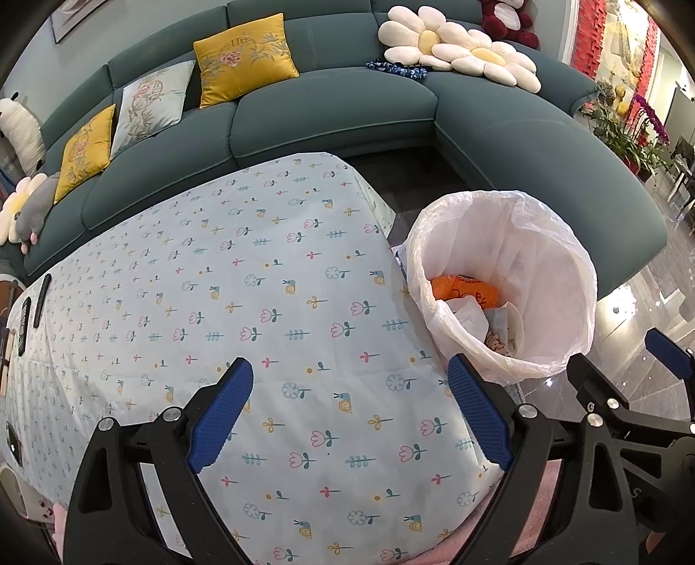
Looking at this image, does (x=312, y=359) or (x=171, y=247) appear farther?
(x=171, y=247)

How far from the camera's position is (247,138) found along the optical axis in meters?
0.688

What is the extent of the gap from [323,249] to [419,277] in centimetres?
12.4

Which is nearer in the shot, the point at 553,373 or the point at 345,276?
the point at 553,373

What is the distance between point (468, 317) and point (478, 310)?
21 millimetres

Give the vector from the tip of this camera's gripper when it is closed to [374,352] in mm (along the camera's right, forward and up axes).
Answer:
(25, 117, -32)

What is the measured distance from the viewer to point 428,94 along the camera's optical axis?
72.7cm

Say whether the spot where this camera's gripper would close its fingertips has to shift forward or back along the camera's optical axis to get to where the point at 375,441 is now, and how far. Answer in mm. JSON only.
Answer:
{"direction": "forward", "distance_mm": 73}

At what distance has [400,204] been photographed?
0.967 meters

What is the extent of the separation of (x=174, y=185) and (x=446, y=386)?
913 mm

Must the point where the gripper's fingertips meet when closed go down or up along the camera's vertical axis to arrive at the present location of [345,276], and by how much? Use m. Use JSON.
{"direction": "up", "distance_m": 0.042}

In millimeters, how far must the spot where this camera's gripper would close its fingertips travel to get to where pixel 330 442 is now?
131

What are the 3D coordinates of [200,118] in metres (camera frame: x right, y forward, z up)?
(-0.547, 0.745, 0.609)

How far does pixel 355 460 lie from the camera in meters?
0.196

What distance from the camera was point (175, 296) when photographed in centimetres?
29.9

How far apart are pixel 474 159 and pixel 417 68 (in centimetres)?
60.7

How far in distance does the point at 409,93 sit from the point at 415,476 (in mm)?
978

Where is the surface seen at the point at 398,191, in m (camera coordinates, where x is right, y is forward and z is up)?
(0.200, 1.002, 0.357)

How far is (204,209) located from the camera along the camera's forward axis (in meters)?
0.385

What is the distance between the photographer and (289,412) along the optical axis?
0.222 m

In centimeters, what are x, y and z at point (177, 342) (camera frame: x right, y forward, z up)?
(-20.3, 26.6, -7.1)

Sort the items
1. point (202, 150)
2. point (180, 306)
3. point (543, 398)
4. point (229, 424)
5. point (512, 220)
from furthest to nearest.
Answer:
1. point (202, 150)
2. point (543, 398)
3. point (512, 220)
4. point (180, 306)
5. point (229, 424)

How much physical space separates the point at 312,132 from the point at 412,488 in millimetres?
849

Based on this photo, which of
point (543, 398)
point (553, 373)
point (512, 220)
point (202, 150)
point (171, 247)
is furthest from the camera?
point (202, 150)

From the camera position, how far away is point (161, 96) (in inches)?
27.10

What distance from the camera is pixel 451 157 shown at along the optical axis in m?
0.783
